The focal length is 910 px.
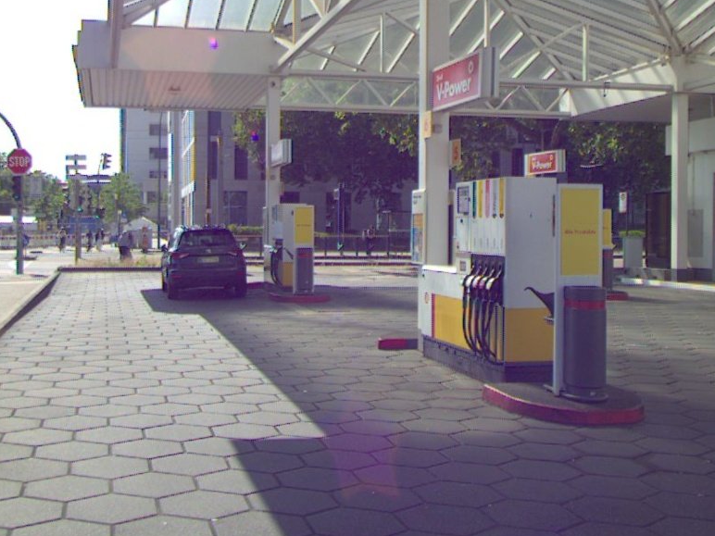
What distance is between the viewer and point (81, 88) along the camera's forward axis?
82.2ft

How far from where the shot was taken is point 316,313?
46.0ft

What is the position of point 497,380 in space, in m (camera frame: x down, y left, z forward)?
(0.94, -1.20, 8.06)

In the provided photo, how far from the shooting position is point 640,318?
1384 cm

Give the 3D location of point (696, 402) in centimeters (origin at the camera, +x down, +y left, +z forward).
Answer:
(108, -284, 795)

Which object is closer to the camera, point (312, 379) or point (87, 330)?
point (312, 379)

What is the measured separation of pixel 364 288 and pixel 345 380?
10.2 m

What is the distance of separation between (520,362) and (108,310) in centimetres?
732

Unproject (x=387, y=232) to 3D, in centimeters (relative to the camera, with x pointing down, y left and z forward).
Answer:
(-234, -194, 6212)

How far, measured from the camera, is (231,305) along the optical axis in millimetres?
14498

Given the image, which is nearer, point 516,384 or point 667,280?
point 516,384

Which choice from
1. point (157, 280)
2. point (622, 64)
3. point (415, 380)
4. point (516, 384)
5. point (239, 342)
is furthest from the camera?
point (622, 64)

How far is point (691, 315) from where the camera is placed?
47.8 ft

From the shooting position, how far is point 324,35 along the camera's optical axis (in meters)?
25.3

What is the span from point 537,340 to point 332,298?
7.60 m

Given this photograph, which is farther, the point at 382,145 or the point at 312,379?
the point at 382,145

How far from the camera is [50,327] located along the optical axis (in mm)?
11568

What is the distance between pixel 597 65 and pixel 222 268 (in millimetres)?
14481

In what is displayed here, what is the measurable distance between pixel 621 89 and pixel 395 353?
1861cm

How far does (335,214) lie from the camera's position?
7507 cm

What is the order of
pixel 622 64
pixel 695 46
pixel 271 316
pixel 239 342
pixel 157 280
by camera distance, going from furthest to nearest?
pixel 622 64
pixel 695 46
pixel 157 280
pixel 271 316
pixel 239 342

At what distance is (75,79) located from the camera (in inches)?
955

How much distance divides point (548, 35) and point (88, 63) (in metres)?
13.4
